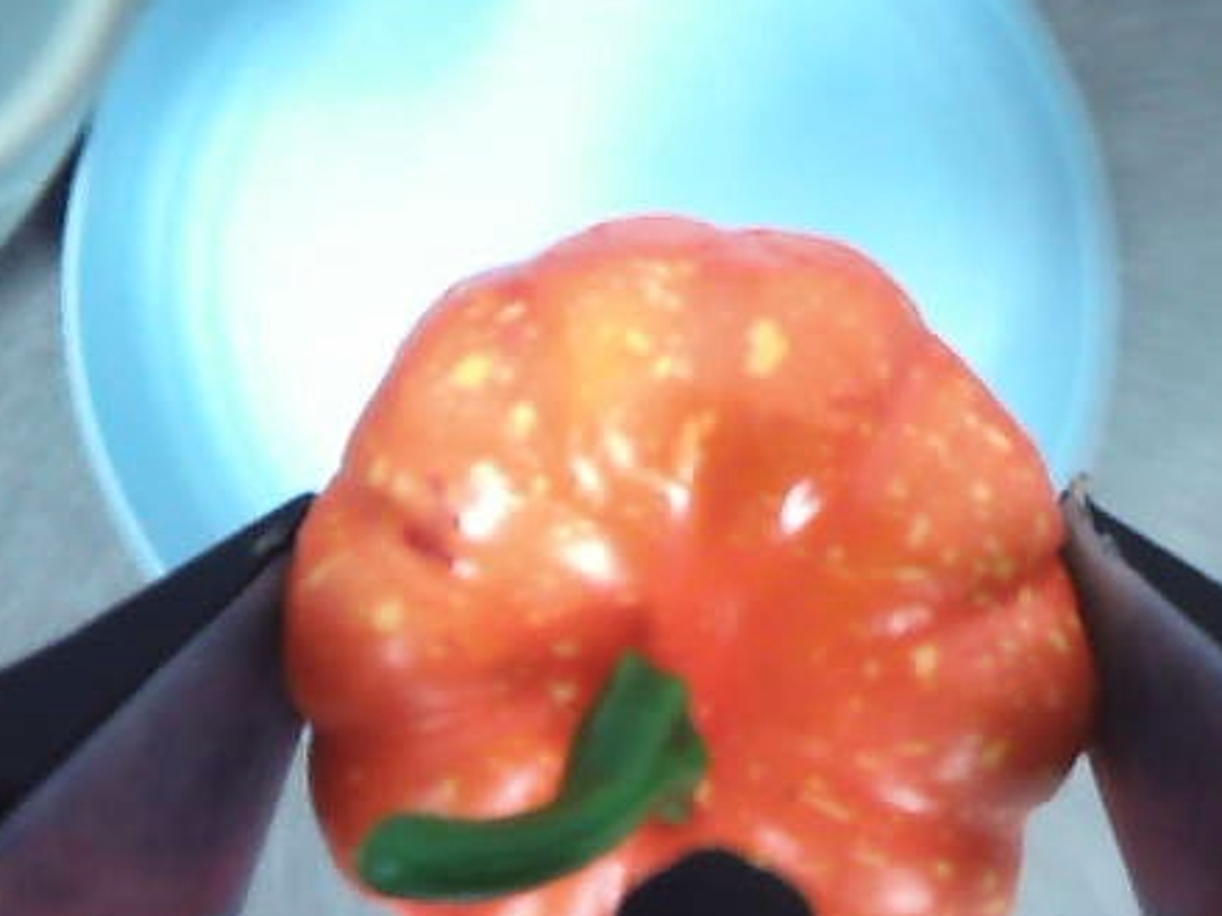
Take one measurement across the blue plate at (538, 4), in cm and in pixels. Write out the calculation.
Actual size ≈ 19.4 cm
Edge pixels: (77, 196), (1074, 95)
Apparent size = √((1074 - 77)² + (196 - 95)²) = 1002 px
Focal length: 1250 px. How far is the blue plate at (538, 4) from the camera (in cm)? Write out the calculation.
Distance from the camera = focal length · actual size / apparent size = 1250 · 19.4 / 1002 = 24.2 cm
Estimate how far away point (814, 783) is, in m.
0.098
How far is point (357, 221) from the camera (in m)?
0.262
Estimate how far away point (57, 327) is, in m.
0.261
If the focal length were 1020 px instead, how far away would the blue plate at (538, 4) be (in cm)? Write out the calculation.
Distance from the camera = focal length · actual size / apparent size = 1020 · 19.4 / 1002 = 19.7 cm
